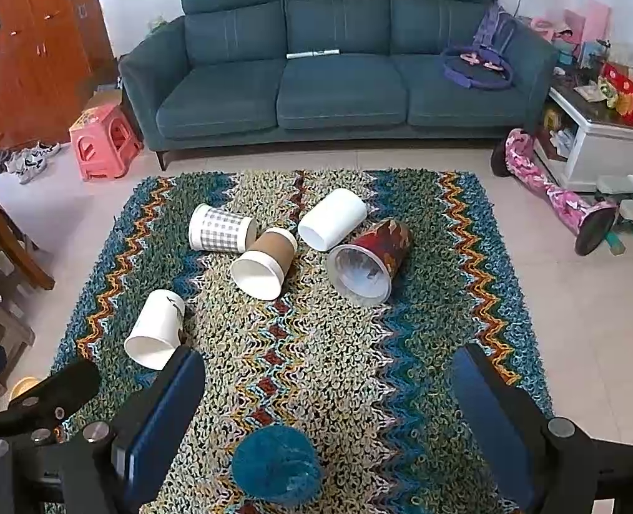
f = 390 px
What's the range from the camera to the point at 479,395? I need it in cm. 9.5 cm
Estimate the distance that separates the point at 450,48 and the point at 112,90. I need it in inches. 75.4 in
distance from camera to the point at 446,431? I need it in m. 0.367 m
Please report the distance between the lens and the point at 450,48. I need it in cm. 167.9 cm
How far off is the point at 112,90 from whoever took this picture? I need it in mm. 1904 mm
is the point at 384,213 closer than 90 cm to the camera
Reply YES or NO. YES
